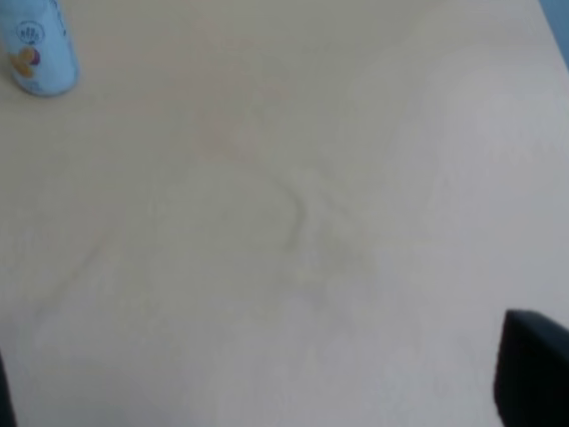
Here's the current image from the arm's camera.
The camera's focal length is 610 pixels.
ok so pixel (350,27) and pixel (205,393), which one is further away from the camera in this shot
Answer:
That's pixel (350,27).
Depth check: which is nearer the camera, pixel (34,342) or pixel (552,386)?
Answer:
Looks like pixel (552,386).
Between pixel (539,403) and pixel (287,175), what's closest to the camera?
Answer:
The nearer one is pixel (539,403).
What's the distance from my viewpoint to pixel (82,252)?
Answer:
0.425m, roughly.
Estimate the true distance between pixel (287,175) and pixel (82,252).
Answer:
I get 0.159m.
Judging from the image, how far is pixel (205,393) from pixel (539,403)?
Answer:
It's about 0.290m.
